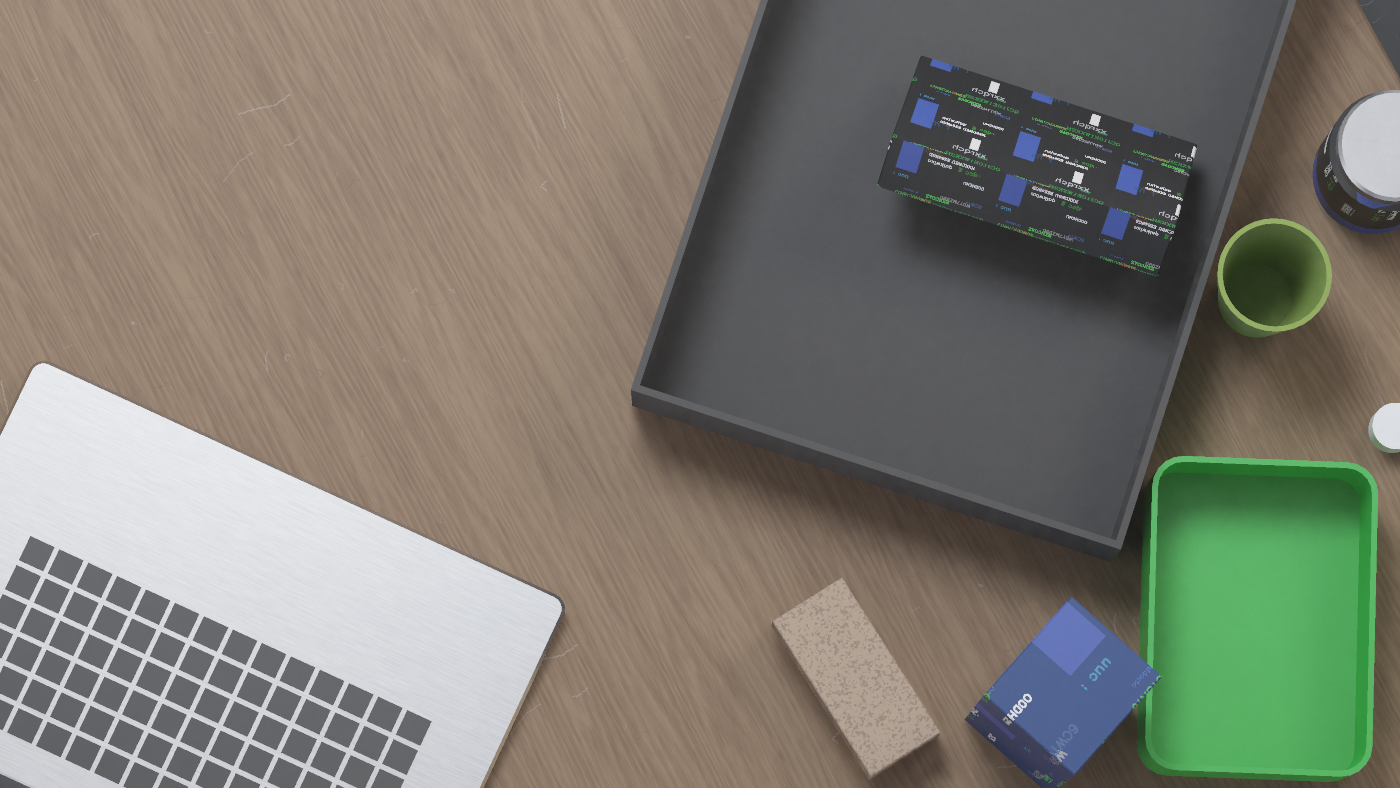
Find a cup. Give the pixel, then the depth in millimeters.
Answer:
(1272,278), 3083 millimeters

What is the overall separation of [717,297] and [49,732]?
0.473m

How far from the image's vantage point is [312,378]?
3.079 metres

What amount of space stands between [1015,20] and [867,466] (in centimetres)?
30.3

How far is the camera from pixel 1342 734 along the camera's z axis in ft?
10.004

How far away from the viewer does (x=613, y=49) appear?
10.187ft

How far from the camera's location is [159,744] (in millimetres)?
3038

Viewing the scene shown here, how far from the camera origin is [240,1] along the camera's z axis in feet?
10.199

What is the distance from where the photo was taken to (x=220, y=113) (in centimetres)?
310.0

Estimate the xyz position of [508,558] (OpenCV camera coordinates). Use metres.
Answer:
(-0.114, 0.098, 3.065)

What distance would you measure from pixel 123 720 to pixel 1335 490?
733 millimetres

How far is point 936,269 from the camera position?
10.121 ft

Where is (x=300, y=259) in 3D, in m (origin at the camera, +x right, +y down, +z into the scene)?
(-0.240, -0.081, 3.089)

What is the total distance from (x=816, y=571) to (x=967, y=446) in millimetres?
117

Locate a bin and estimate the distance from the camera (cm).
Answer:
[1258, 618], 305.8 cm

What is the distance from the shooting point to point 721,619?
3.061 metres
